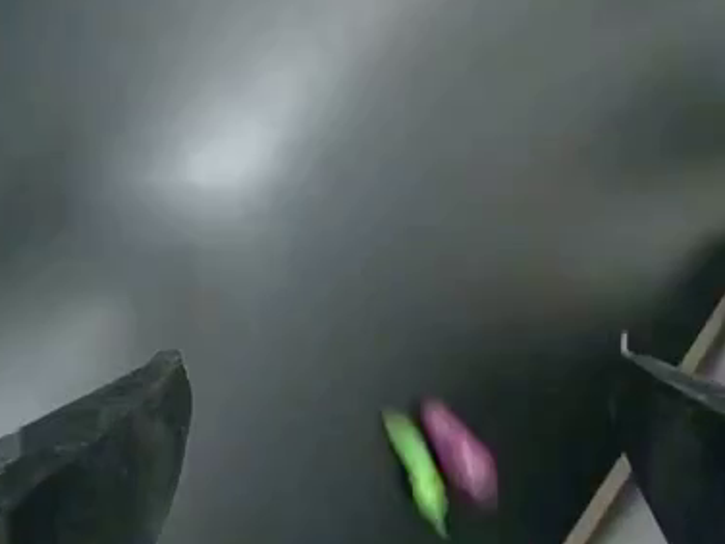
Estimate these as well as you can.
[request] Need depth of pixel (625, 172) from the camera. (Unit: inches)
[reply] Roughly 14.1 inches
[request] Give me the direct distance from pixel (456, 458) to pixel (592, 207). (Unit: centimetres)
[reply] Roughly 15.8 centimetres
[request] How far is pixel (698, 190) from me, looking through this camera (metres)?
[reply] Roughly 0.386 metres
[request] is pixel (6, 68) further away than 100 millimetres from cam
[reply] Yep
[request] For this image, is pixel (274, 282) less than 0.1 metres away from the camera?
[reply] Nope
